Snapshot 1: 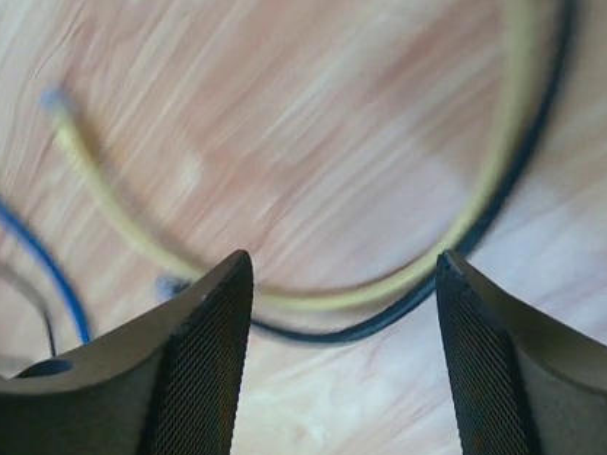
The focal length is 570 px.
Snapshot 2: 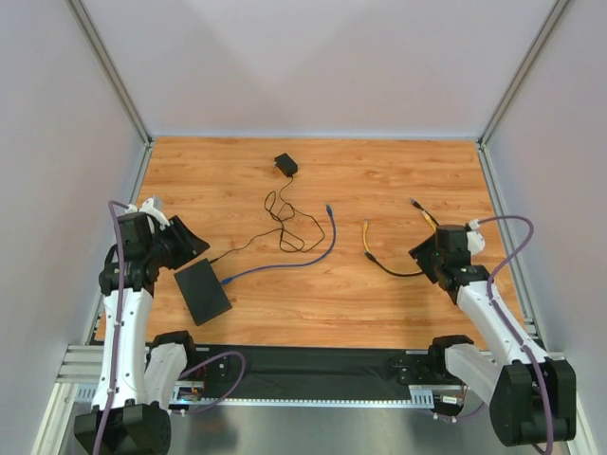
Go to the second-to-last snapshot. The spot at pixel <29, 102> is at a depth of 30.0 centimetres.
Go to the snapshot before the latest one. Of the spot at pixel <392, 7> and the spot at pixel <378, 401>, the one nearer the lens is the spot at pixel <392, 7>.
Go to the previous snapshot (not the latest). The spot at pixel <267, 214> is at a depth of 23.6 centimetres.
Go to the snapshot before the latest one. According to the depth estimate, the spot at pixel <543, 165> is 16.8 centimetres from the camera.
